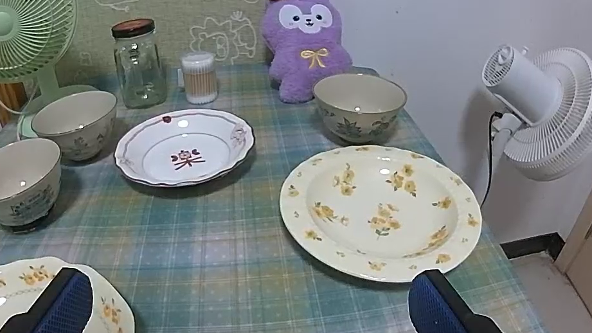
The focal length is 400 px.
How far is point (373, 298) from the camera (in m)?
0.321
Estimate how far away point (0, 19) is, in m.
0.439
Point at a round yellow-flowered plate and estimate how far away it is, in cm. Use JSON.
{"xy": [386, 215], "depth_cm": 40.1}
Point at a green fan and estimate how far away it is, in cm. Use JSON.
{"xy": [8, 15], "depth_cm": 44.1}
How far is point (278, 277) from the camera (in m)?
0.349
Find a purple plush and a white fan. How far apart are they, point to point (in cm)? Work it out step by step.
Purple plush: at (301, 29), depth ≈ 61.6 cm
White fan: at (558, 93), depth ≈ 58.8 cm
Difference across the image ≈ 52.0 cm
Depth difference = 61.6 - 58.8 = 2.8 cm
Total distance = sqrt(difference across the image^2 + depth difference^2) = sqrt(52.0^2 + 2.8^2) = 52.1 cm
